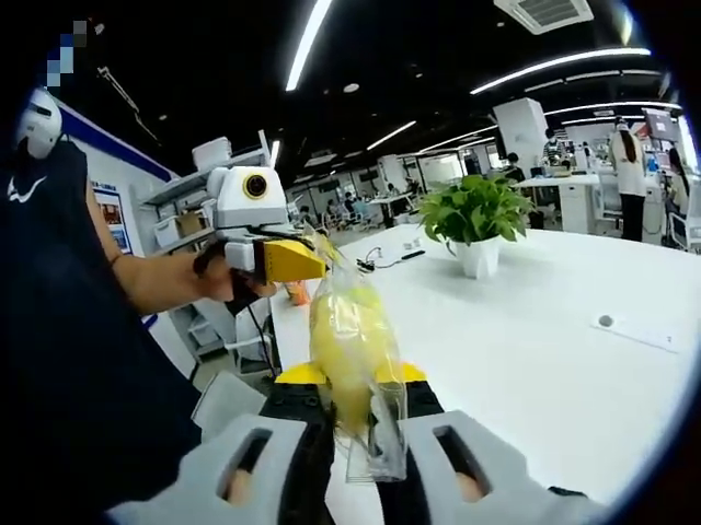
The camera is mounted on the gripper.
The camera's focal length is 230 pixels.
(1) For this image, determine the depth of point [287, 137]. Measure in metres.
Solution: Around 4.057 metres.
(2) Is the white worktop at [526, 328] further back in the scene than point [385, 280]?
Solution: No.
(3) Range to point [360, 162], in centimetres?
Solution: Around 581.1 centimetres.
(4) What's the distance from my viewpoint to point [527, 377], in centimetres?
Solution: Around 26.9 centimetres.
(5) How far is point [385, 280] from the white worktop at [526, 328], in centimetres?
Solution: Around 57.2 centimetres.
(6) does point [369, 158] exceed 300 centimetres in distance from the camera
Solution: Yes.
